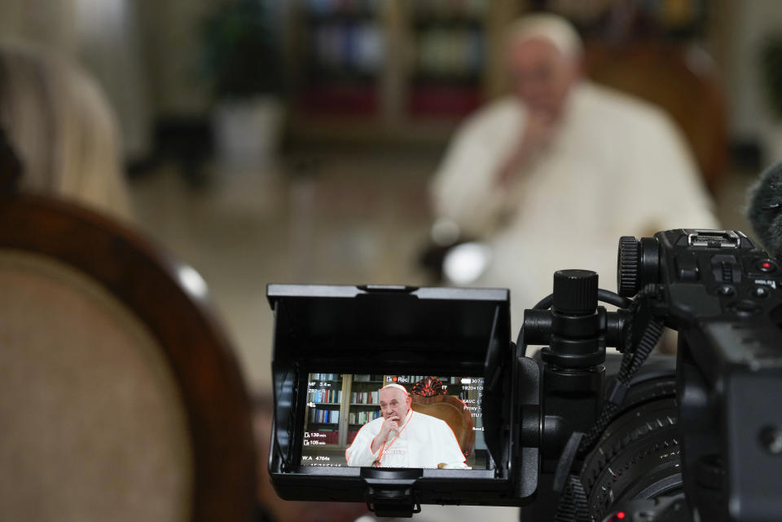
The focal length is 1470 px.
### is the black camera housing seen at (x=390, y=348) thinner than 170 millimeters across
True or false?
True.

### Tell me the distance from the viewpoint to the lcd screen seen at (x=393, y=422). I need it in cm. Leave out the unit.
61.2

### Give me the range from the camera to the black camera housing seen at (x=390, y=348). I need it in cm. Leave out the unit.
61.7

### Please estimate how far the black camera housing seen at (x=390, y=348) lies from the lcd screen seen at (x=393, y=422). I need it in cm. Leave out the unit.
3.1

